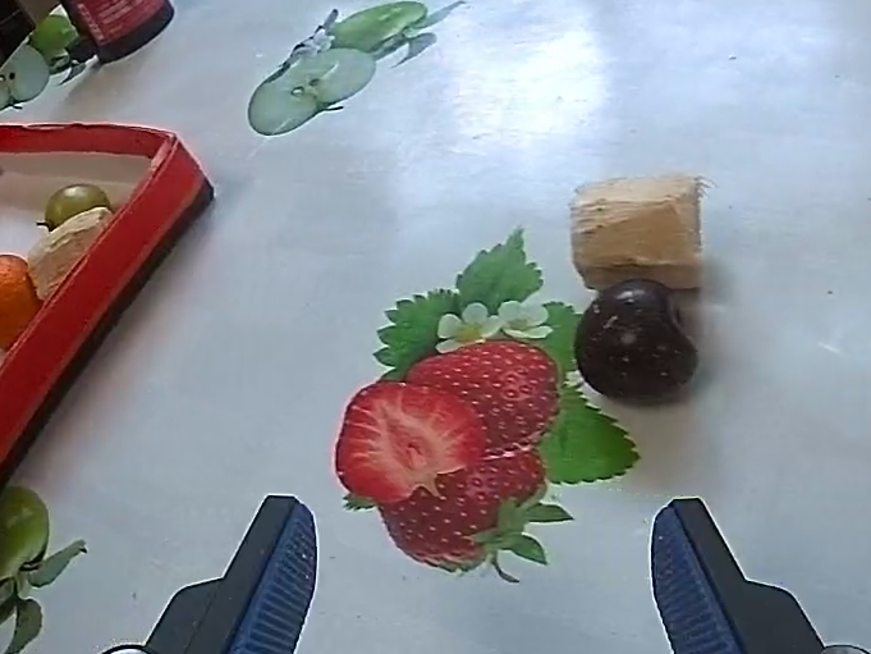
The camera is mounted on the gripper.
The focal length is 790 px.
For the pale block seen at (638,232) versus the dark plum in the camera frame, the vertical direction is up.
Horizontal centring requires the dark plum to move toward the left.
